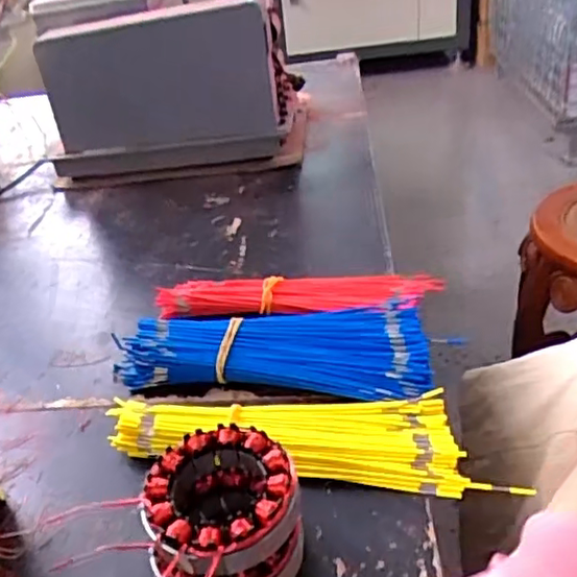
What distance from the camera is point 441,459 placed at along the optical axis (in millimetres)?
427

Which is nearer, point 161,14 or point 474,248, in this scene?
point 161,14

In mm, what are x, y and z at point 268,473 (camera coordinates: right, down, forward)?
(-11, 105, 375)

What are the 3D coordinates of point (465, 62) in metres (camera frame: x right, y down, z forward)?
(0.712, -0.912, 2.708)

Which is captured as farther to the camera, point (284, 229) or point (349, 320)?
point (284, 229)

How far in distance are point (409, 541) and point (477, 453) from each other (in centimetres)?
20.9

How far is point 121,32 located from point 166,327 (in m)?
0.474

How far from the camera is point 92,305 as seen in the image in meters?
0.651

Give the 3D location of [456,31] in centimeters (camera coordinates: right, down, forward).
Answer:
(65.6, -100.5, 263.3)

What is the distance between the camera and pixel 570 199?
1068 mm

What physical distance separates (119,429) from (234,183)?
1.494 ft

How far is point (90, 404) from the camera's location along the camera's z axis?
52.5 cm

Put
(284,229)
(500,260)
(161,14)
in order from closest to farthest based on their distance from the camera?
(284,229), (161,14), (500,260)

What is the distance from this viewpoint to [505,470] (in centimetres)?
54.2

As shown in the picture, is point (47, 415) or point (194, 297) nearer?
point (47, 415)

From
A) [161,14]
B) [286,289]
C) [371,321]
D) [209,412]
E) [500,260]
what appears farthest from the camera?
[500,260]

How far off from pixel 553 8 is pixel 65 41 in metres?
1.582

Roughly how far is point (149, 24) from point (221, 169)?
19.8 cm

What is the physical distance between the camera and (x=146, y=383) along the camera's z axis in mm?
525

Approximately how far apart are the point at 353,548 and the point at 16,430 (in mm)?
282

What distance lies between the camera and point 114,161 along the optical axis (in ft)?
2.892

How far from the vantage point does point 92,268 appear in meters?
0.709

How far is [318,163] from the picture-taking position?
2.855 ft
